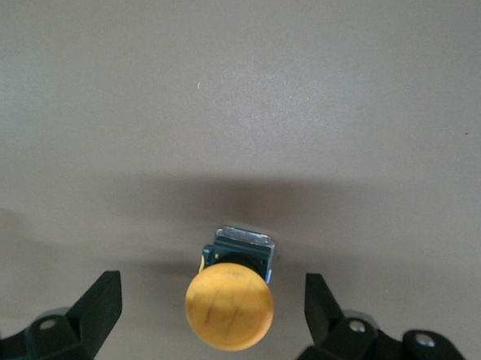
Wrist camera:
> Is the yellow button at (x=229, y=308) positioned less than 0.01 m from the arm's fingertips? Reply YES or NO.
NO
